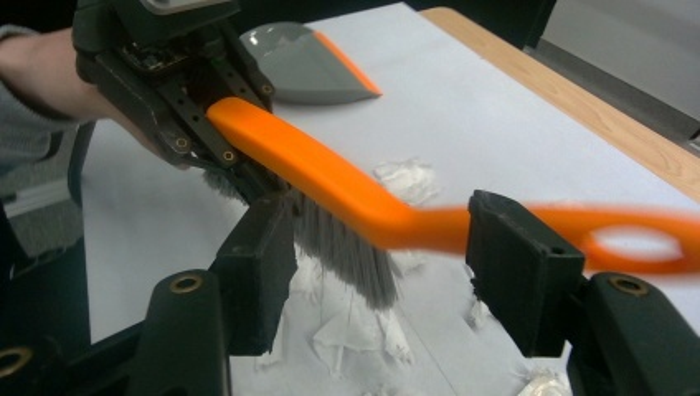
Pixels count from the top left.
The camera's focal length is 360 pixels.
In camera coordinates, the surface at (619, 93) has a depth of 147.8 centimetres.
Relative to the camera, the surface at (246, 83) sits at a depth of 20.1 centimetres.
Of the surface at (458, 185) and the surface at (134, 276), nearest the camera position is the surface at (134, 276).
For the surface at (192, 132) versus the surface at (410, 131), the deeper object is the surface at (410, 131).
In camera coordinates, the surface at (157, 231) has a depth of 30.1 centimetres.
